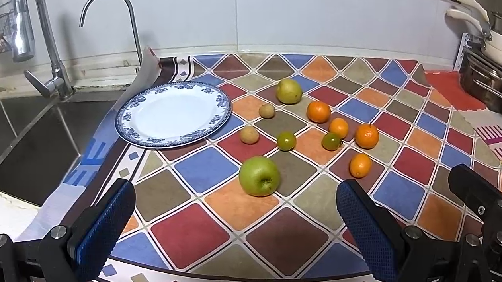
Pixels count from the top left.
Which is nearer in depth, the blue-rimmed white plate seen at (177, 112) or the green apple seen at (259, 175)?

the green apple

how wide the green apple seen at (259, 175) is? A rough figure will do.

5 cm

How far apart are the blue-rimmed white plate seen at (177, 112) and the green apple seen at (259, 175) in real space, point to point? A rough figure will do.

24 cm

